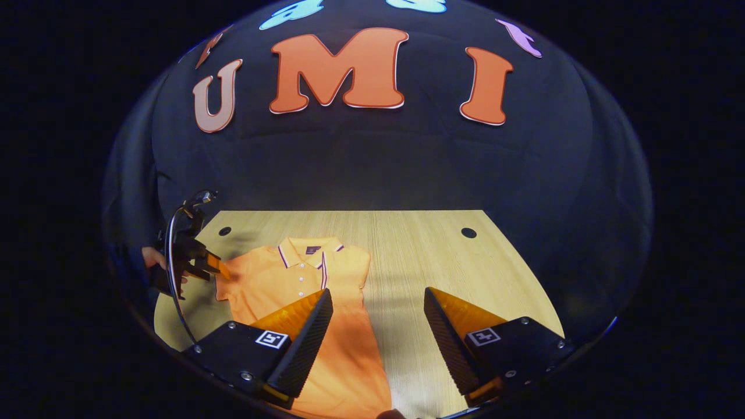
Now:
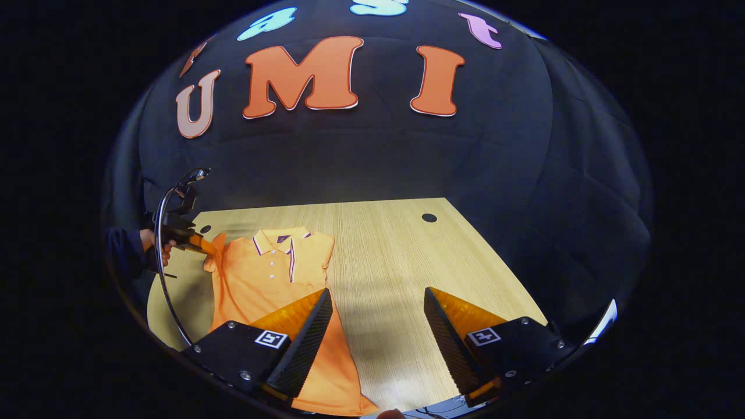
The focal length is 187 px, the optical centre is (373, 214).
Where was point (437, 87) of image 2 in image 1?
[487, 93]
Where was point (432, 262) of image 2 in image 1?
[473, 285]
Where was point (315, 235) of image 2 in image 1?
[349, 249]
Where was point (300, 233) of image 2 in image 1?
[332, 245]
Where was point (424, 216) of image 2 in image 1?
[463, 231]
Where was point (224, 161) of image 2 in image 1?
[248, 159]
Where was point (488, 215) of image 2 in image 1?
[522, 229]
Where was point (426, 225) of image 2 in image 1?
[466, 241]
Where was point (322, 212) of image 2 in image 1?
[356, 220]
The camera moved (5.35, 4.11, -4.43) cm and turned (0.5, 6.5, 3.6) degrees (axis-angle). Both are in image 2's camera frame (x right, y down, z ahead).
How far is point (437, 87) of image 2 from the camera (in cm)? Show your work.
Match in image 1: (487, 93)
Lens distortion: too large to triangulate
Depth ~ 40.7 cm
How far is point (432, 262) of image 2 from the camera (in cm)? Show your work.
Match in image 1: (473, 285)
Lens distortion: too large to triangulate
Depth ~ 42.3 cm
